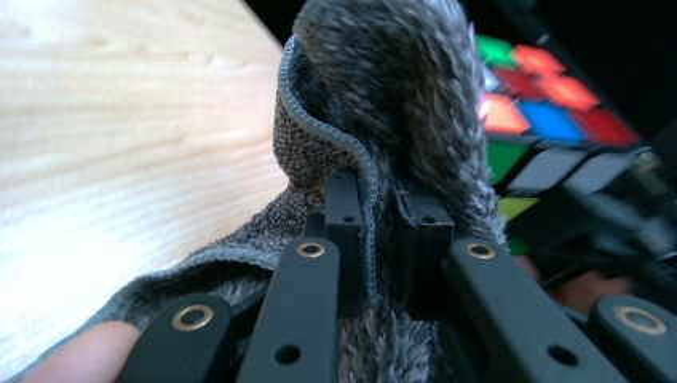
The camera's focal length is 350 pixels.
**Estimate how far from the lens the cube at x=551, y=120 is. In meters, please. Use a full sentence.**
The cube at x=551, y=120 sits 0.093 meters from the camera.

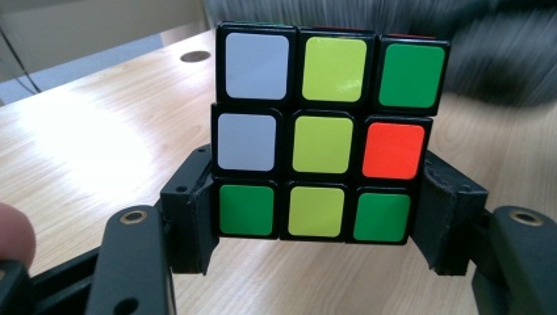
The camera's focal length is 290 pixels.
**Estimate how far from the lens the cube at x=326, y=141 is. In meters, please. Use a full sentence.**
The cube at x=326, y=141 sits 0.077 meters from the camera.

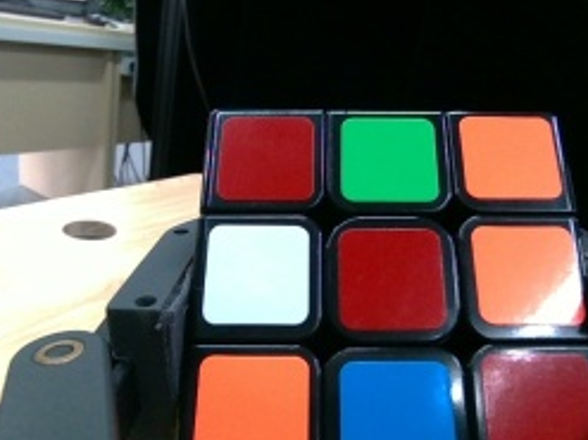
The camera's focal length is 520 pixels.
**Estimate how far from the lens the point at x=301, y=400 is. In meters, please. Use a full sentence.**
The point at x=301, y=400 sits 0.073 meters from the camera.

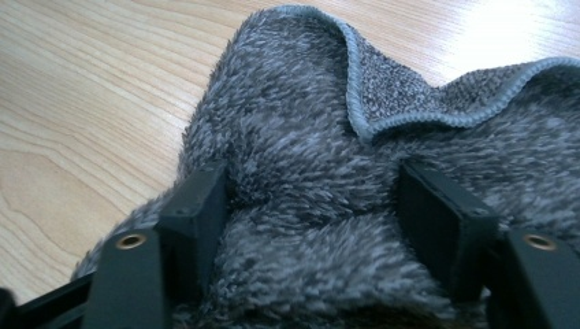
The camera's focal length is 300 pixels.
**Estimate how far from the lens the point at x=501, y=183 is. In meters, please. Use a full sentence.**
The point at x=501, y=183 sits 0.089 meters from the camera.

